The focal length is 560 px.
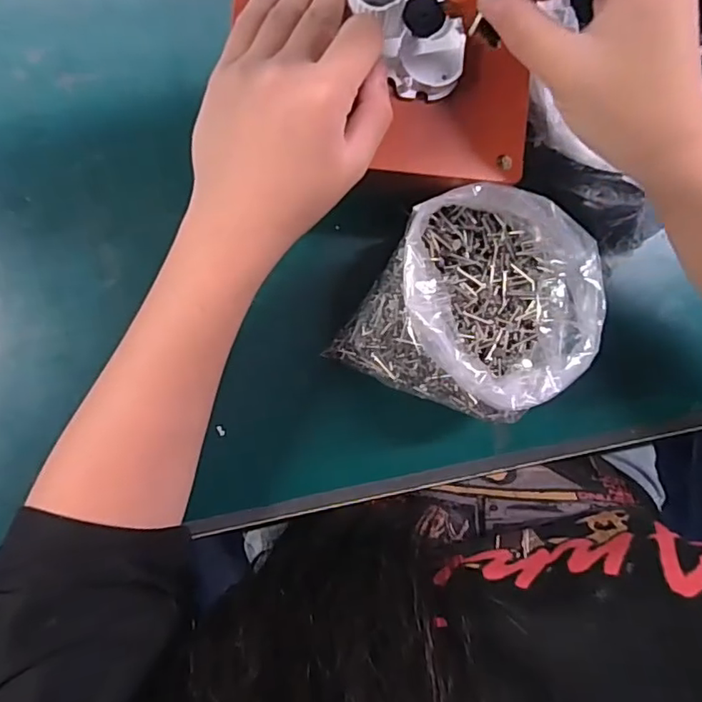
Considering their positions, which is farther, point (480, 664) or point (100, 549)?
point (100, 549)

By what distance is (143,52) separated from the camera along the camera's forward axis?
1.115ft

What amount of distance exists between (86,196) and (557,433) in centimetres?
32.5

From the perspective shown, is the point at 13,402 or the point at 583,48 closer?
the point at 583,48

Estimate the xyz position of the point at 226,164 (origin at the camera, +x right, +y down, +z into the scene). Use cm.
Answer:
(-5.5, -8.3, 25.1)

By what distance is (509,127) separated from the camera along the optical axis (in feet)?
0.939

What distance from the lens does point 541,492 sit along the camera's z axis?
14.95 inches

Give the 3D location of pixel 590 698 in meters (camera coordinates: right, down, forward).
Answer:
(0.086, 0.124, 0.201)

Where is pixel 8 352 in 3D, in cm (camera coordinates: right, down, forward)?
(-20.7, 0.1, 34.1)

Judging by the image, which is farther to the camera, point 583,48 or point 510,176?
point 510,176

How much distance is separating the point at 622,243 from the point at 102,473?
0.321m

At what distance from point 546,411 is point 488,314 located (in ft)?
0.307

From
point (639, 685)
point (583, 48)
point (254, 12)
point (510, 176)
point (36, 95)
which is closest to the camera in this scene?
point (639, 685)

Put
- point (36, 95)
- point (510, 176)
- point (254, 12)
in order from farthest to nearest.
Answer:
point (36, 95) → point (510, 176) → point (254, 12)

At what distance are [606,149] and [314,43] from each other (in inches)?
5.41

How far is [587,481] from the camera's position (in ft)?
1.253

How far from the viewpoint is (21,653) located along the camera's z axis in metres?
0.244

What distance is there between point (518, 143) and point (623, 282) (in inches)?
5.28

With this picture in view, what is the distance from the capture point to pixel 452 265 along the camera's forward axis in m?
0.306

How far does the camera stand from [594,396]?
363 millimetres

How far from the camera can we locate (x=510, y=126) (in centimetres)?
28.6

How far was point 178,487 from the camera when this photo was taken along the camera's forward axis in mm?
303

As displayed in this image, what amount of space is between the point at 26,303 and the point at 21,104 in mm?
119
